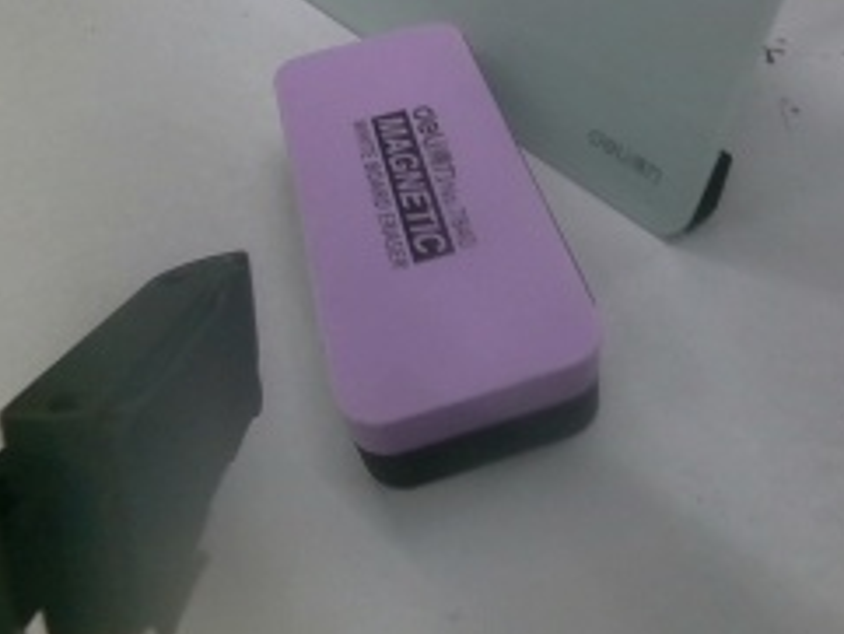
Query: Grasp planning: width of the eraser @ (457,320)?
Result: 48 mm
